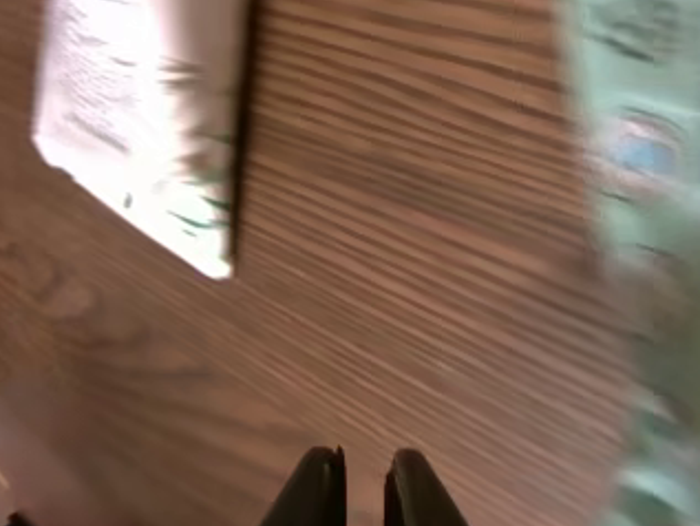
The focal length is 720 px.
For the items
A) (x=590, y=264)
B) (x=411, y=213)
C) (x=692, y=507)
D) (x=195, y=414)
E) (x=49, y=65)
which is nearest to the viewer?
(x=692, y=507)

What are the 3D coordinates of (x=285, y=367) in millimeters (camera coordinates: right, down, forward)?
(-19, 30, 211)

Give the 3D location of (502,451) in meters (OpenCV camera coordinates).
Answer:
(0.035, 0.043, 0.167)

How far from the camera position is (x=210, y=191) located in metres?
0.186

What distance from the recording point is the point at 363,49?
154mm

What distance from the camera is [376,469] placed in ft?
0.654

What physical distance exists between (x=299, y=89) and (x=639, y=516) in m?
0.117

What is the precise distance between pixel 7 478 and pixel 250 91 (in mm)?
352

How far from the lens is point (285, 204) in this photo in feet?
0.617

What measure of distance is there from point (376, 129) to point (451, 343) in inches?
2.04

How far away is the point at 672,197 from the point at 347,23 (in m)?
0.087

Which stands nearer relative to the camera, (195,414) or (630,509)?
(630,509)

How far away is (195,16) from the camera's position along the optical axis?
0.493ft

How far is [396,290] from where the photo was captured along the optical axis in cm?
17.2

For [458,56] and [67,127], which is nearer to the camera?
[458,56]

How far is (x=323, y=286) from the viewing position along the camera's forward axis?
18.8 centimetres

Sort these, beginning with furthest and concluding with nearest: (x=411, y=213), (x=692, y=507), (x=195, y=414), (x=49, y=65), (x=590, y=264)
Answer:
(x=195, y=414)
(x=49, y=65)
(x=411, y=213)
(x=590, y=264)
(x=692, y=507)

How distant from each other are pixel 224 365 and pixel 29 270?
131 millimetres

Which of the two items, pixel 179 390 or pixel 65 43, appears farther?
pixel 179 390

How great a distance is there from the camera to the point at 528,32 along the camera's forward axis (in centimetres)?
12.8

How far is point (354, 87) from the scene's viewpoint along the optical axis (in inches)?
6.28

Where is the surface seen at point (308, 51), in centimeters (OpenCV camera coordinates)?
(-1.0, -4.9, 16.5)

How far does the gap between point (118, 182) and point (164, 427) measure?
11.5cm
